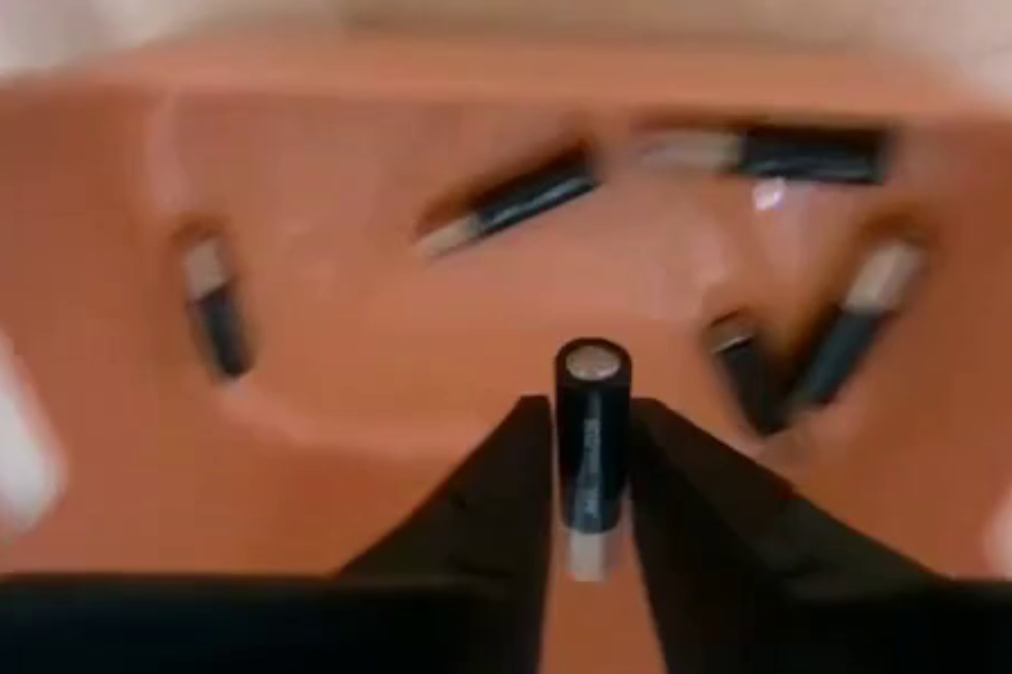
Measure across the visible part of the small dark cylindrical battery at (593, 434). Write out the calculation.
Actual size ≈ 3.5 cm
Endpoints: (593, 338), (593, 580)
Size in pixels = 580 - 338 = 242 px
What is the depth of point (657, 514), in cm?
8.7
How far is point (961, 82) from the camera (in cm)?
15.2
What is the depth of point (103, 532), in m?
0.170
